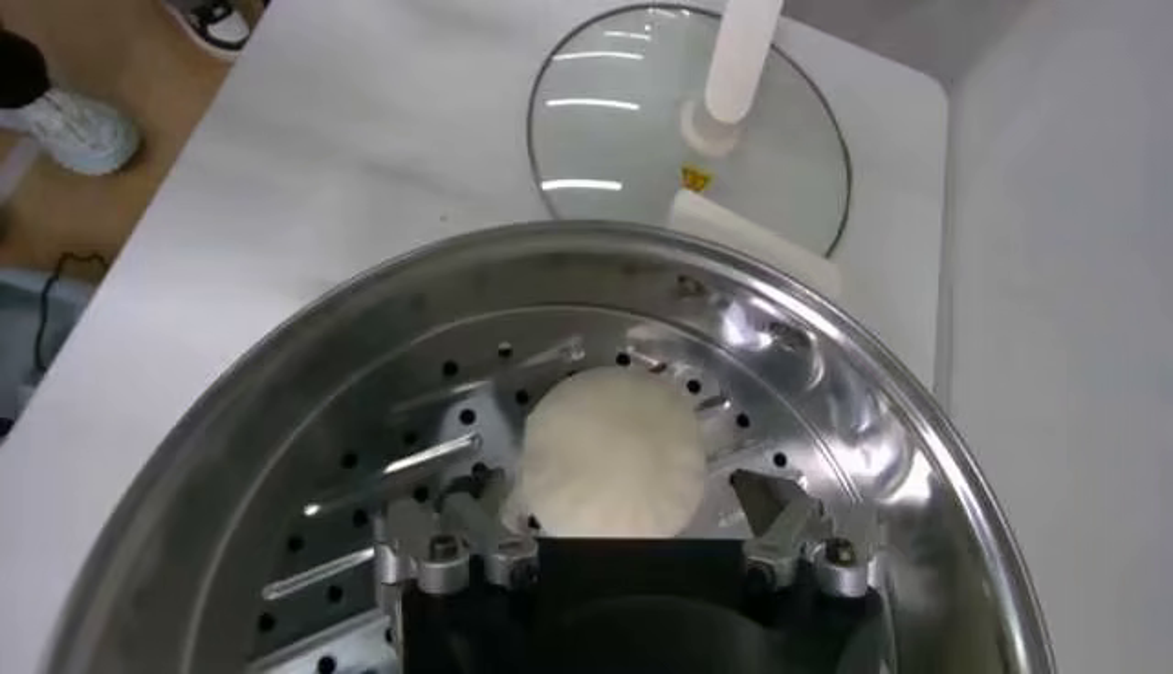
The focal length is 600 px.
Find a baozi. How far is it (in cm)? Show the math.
Location: (609, 451)
Edges: (521, 451), (706, 451)
Size in the image = 706 - 521 = 185 px
Physical size ≈ 7.1 cm
Distance = focal length * physical size / size in the image = 600 * 7.1 / 185 = 23.0 cm
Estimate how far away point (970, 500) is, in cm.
20.6
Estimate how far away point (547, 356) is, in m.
0.268
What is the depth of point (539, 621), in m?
0.115
